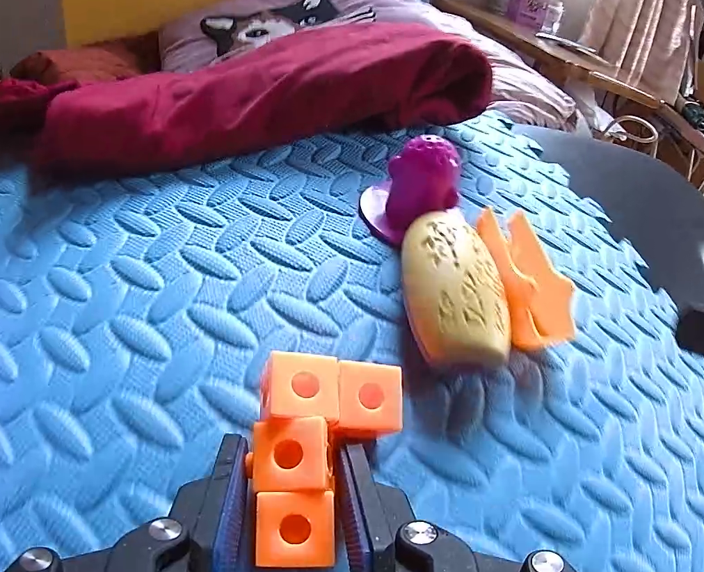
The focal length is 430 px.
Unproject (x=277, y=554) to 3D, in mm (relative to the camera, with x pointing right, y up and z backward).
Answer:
(-16, -64, -87)

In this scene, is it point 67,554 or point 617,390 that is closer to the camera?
point 67,554

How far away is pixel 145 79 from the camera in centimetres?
22.8

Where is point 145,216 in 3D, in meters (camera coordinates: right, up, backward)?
(-0.099, 0.036, -0.189)

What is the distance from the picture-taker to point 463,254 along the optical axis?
6.32 inches

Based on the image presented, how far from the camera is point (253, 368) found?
0.143 meters

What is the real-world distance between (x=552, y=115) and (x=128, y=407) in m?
0.561

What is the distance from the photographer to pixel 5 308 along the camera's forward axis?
0.138 m

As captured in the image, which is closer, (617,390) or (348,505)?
(348,505)

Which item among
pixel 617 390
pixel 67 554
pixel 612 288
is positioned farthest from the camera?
pixel 612 288

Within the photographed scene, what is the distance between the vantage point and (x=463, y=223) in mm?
179

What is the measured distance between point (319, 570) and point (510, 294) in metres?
0.121

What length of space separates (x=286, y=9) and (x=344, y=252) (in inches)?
22.92

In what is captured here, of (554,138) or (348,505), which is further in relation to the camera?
(554,138)

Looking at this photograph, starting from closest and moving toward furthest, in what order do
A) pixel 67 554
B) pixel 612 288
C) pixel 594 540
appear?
pixel 67 554 < pixel 594 540 < pixel 612 288

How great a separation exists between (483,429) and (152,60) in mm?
728

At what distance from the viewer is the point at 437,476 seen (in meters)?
0.129

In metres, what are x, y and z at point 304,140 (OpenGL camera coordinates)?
(-0.028, 0.093, -0.261)

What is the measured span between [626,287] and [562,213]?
67 millimetres

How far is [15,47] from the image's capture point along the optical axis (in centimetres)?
52.5

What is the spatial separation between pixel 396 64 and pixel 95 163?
0.186 metres

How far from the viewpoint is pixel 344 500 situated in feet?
0.307

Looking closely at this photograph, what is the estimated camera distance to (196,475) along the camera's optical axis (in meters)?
0.113
